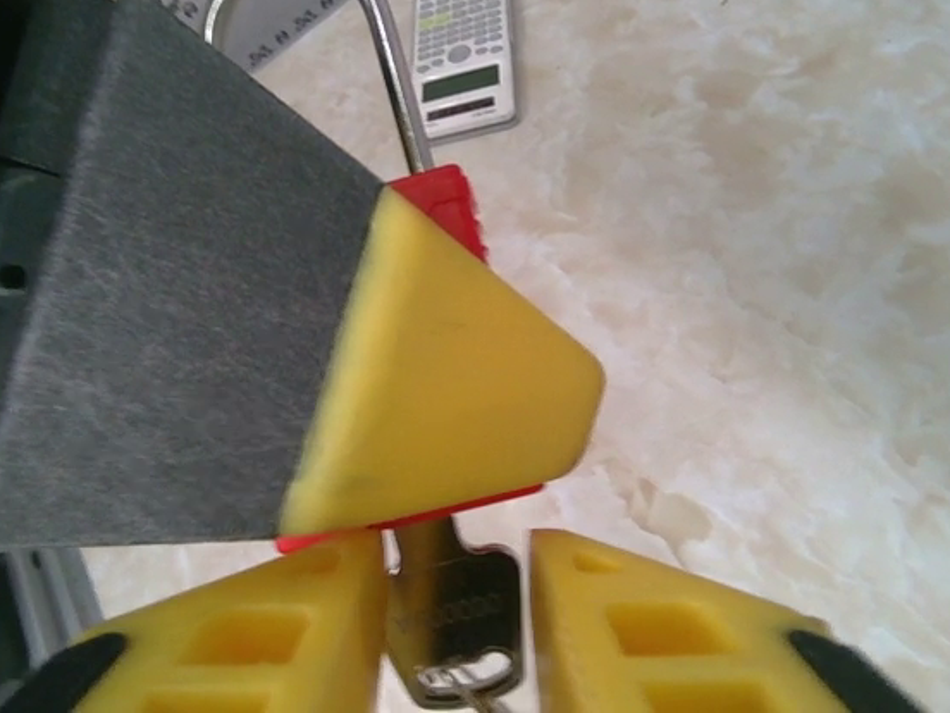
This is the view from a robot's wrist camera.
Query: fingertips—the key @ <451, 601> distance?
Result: 0.006 meters.
